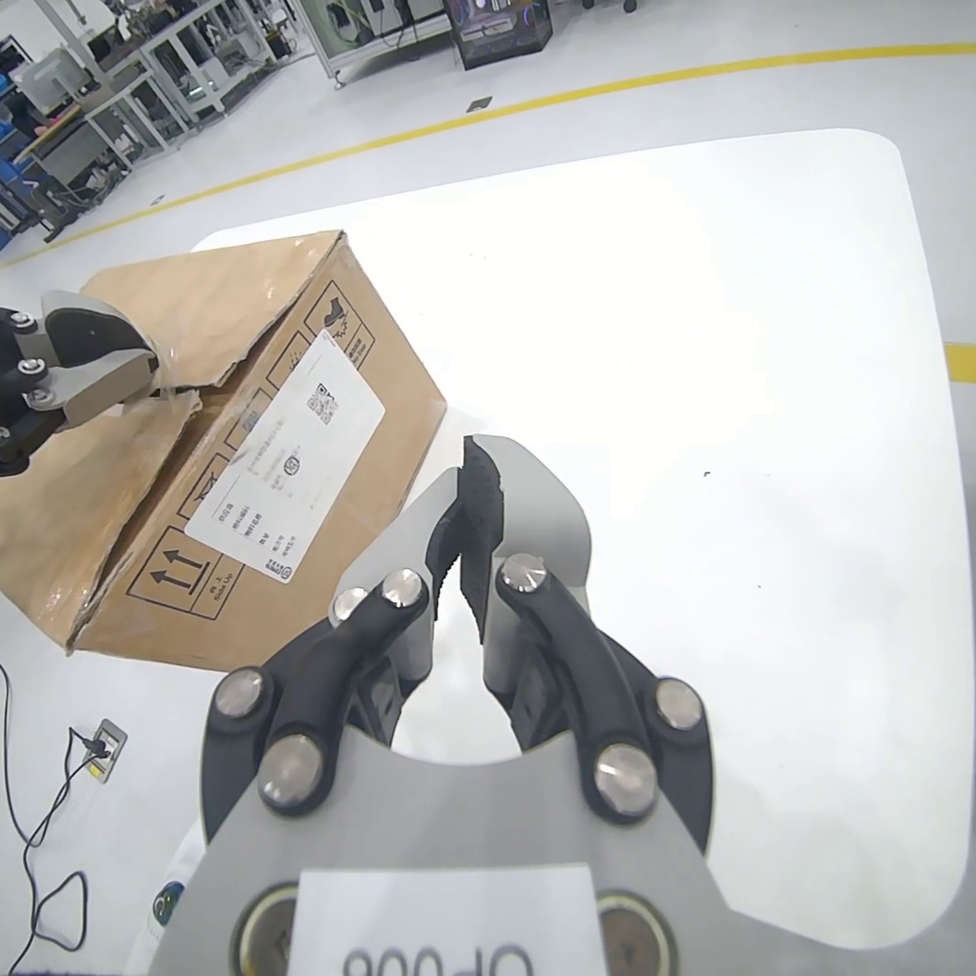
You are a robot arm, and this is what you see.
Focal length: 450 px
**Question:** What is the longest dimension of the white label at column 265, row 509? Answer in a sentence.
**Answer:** I'd guess 4.8 in.

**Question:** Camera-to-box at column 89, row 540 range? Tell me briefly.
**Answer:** Around 7.4 in.

